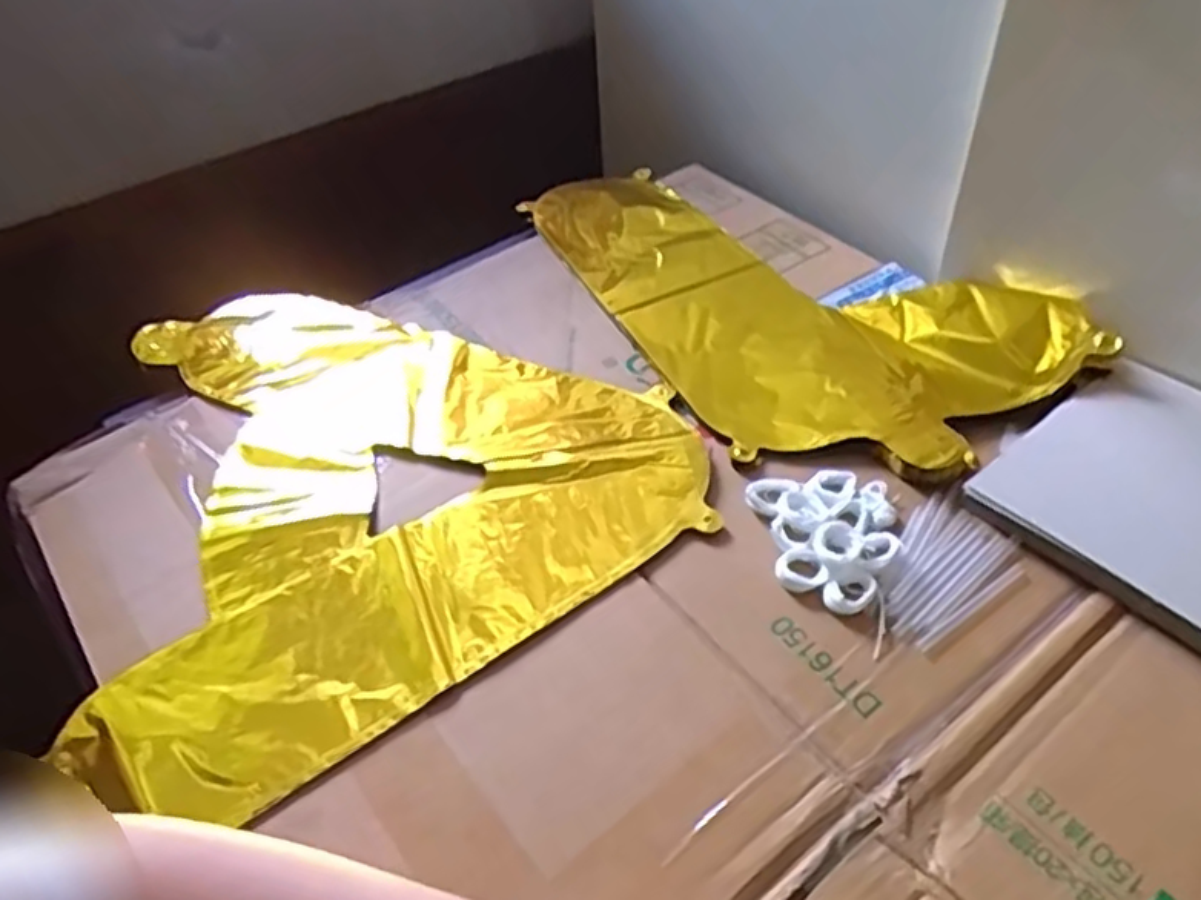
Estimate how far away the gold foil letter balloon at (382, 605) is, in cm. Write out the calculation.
Edge pixels: (49, 756), (706, 449)
Physical span ≈ 43.5 cm
Span in pixels = √((706 - 49)² + (756 - 449)²) = 725 px
Focal length ≈ 900 px
Depth = focal length × physical span / span in pixels = 900 × 43.5 / 725 = 54.0 cm
